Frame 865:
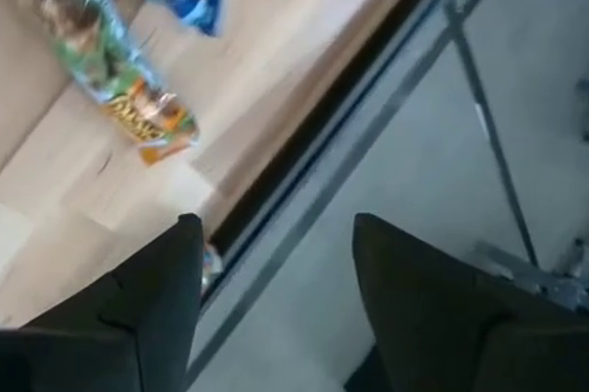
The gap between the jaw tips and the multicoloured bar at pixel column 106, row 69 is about 0.125 m.
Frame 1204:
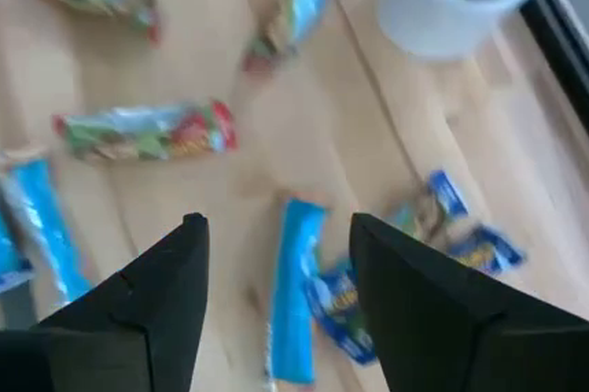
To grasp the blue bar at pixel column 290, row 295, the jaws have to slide right.
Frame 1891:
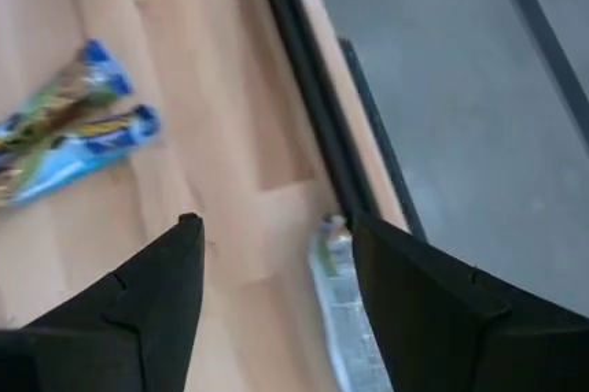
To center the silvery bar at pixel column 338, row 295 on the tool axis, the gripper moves 0.047 m right and 0.118 m down.
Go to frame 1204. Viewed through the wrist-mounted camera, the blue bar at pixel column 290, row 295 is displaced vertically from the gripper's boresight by 0.123 m down.
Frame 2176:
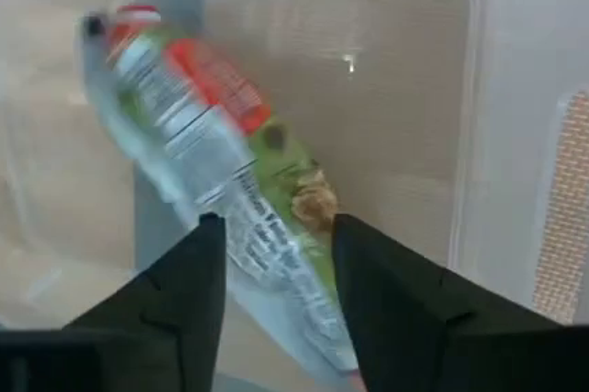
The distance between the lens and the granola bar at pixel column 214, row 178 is 0.127 m.
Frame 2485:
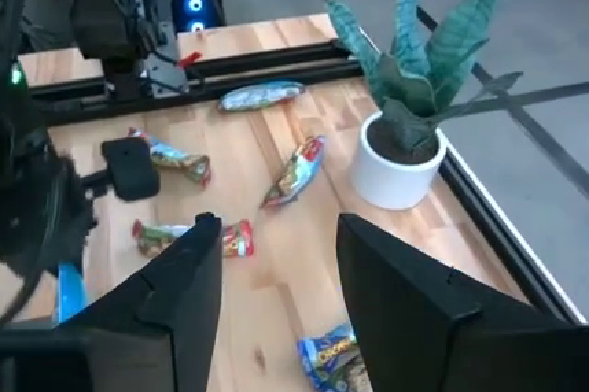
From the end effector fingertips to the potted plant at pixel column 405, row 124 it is 0.357 m.
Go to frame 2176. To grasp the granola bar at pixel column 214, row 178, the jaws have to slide left.
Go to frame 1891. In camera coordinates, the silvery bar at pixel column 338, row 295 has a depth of 0.276 m.
